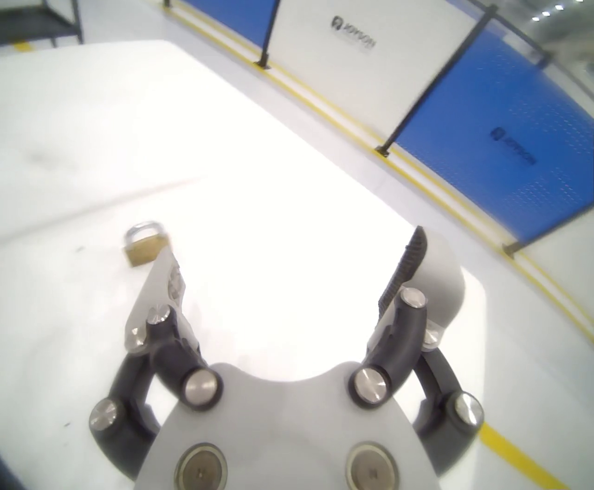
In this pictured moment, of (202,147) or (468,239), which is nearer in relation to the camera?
(202,147)

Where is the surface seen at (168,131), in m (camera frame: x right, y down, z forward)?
(-0.221, -0.185, 0.380)

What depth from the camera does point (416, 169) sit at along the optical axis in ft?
6.68

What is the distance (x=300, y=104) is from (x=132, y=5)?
211.6cm

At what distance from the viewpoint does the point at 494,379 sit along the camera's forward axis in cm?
112.8

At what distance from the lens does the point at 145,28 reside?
1869 mm

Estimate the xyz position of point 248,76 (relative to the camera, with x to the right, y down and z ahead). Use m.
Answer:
(-0.422, -1.455, 1.966)

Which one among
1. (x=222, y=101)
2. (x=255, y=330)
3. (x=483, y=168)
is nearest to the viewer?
(x=255, y=330)

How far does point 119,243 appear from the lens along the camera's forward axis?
0.833ft

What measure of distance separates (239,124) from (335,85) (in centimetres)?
200.2

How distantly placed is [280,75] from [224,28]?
33.44 inches

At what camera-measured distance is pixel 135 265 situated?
9.68 inches

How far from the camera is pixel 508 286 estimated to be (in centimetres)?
162.6

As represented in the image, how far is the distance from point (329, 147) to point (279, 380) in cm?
177.7

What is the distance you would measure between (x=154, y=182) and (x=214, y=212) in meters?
0.10

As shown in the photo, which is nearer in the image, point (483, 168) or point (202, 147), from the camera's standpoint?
point (202, 147)

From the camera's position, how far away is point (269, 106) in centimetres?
180.3

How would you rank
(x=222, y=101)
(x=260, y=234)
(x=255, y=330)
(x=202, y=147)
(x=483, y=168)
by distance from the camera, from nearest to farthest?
1. (x=255, y=330)
2. (x=260, y=234)
3. (x=202, y=147)
4. (x=222, y=101)
5. (x=483, y=168)

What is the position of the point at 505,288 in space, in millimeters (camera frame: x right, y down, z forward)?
(1581, 383, 1599)

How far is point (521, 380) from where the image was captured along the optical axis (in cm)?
119.0

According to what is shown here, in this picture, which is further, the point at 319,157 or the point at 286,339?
the point at 319,157

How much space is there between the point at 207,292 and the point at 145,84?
454 millimetres

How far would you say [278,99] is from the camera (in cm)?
191.7
